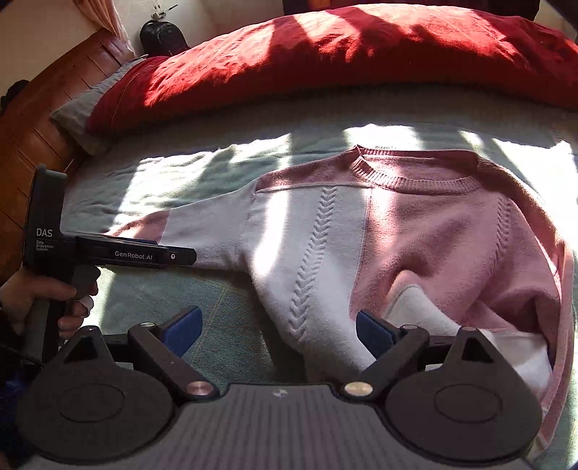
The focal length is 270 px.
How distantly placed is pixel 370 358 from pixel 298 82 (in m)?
0.564

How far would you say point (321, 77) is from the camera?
19.34 inches

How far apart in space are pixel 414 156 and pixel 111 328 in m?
0.549

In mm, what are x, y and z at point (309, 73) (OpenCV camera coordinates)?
(62, -379, 493)

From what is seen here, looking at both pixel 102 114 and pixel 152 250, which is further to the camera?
pixel 102 114

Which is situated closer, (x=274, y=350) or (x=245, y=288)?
(x=274, y=350)

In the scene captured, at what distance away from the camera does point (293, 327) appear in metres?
0.229

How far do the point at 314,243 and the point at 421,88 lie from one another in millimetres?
432

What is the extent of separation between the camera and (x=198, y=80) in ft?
1.982

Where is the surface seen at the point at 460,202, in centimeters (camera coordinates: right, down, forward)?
(22.5, -5.8, 27.9)

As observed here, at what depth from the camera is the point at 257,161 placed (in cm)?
47.2

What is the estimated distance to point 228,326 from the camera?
0.304m

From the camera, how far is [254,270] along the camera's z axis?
0.299 m

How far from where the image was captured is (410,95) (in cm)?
43.4

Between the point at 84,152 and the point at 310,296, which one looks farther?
the point at 84,152

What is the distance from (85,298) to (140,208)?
1.114 feet

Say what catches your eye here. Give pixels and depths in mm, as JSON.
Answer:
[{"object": "dark bag", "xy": [162, 34], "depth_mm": 1191}, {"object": "sweater", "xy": [415, 238], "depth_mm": 258}, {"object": "grey pillow", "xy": [79, 112], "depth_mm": 838}, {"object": "large red duvet", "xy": [325, 58], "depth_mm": 464}]

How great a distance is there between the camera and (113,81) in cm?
95.5
